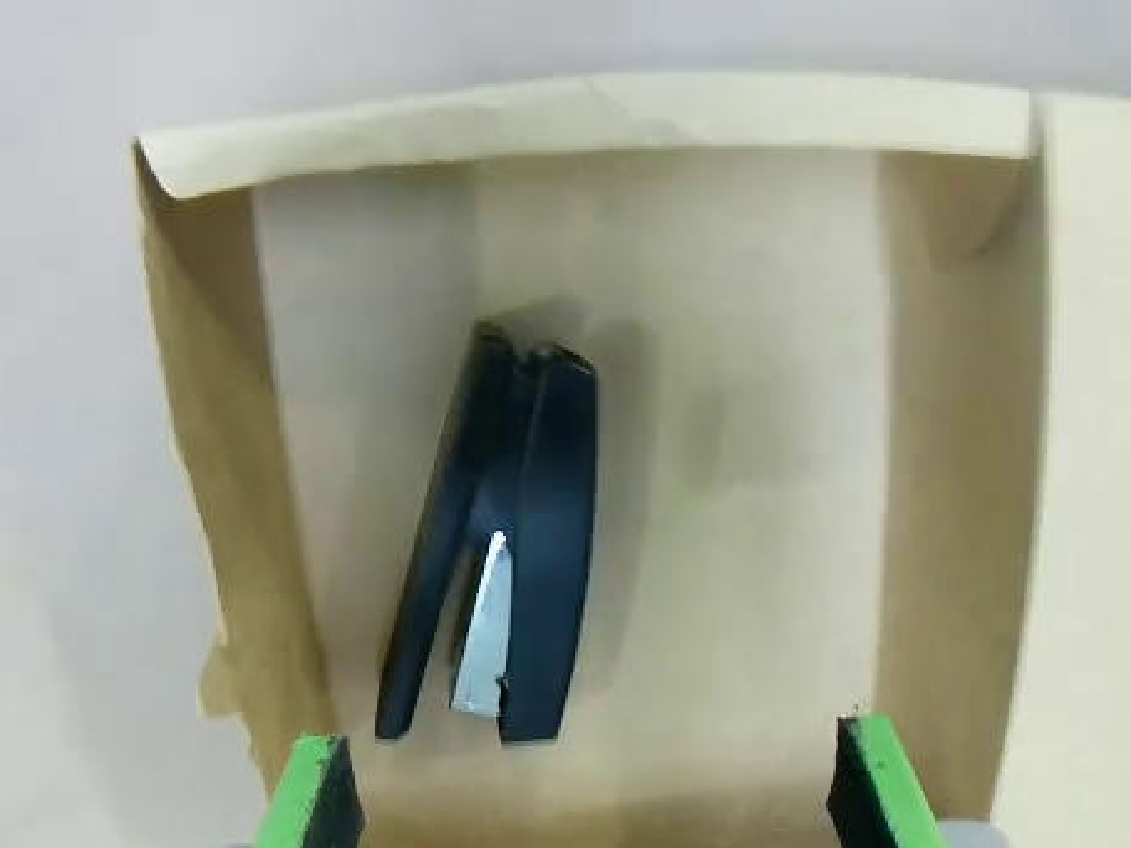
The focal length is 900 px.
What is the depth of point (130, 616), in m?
0.27
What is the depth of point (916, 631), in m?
0.26
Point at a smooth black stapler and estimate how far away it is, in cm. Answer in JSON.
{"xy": [512, 499], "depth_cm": 23.5}
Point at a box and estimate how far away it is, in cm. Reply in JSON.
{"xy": [968, 368], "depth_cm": 21.0}
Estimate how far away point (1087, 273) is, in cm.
16.4
